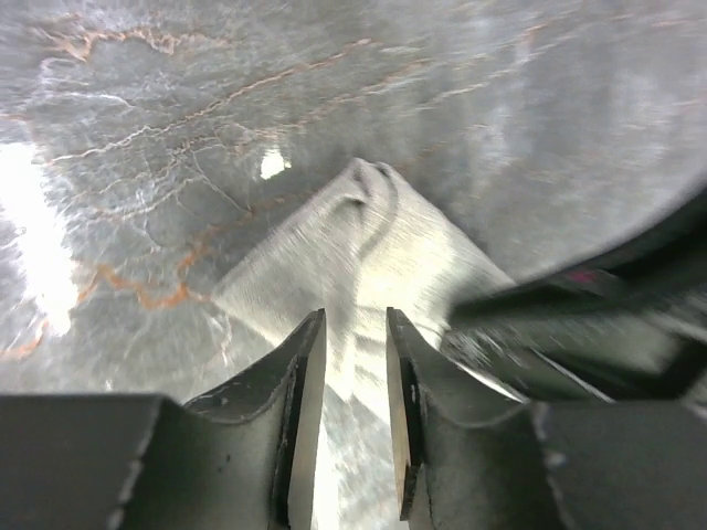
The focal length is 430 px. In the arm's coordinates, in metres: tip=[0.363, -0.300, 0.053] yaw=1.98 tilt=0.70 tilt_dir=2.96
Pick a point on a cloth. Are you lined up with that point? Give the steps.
Cloth: pixel (367, 247)
Where the gripper would land, going straight down: (328, 296)
Offset right in the image ≈ 0.016 m
Offset up in the image ≈ 0.018 m
Image right, in the arm's axes = (cos(yaw), sin(yaw)) = (cos(1.98), sin(1.98)) = (-0.398, 0.917)
Image up, in the arm's axes = (-sin(yaw), cos(yaw)) = (-0.917, -0.398)
Move = offset right × image right + offset up × image up = 0.016 × (-0.398, 0.917) + 0.018 × (-0.917, -0.398) = (-0.023, 0.008) m
Goal = tip + move = (0.363, -0.300) + (-0.023, 0.008) = (0.340, -0.292) m
Distance to move = √((-0.023)² + 0.008²) = 0.024 m
Lined up (within 0.02 m)? 0.024 ≥ 0.02, so no
